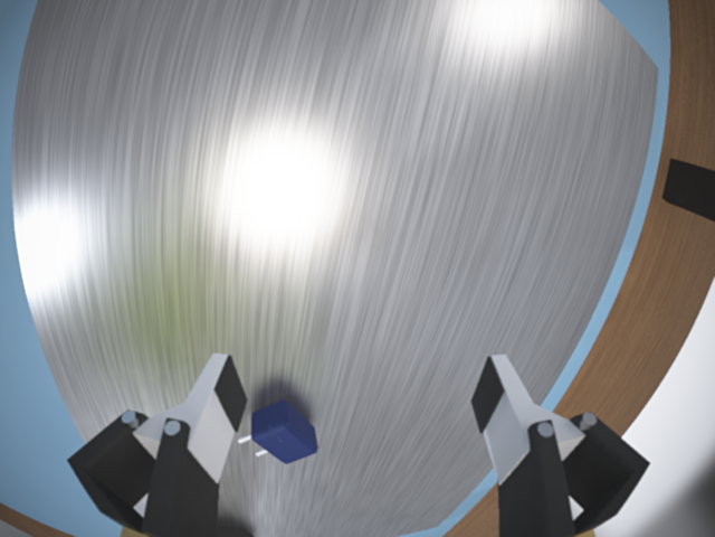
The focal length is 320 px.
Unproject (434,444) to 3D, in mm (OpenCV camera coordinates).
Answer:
(68, 157, 246)

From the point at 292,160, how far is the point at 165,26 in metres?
0.089

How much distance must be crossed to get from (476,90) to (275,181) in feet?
0.355

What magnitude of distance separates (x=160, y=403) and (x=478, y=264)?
21.9 cm

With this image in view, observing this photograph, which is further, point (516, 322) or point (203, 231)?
point (516, 322)

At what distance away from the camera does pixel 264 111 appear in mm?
119

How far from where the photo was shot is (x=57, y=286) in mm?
121

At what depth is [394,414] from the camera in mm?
213

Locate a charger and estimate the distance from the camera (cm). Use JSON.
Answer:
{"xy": [282, 433], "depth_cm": 16.4}

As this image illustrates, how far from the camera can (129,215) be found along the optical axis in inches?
4.73

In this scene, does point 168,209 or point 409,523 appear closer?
point 168,209

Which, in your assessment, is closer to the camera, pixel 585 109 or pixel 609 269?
pixel 585 109

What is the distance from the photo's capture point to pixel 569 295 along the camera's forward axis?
210mm

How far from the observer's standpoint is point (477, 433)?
0.845 ft

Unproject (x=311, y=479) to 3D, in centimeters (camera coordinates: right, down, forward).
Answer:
(-4.0, 18.3, 23.1)

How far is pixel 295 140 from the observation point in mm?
127

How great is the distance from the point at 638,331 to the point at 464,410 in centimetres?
232.6

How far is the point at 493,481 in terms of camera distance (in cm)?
34.2
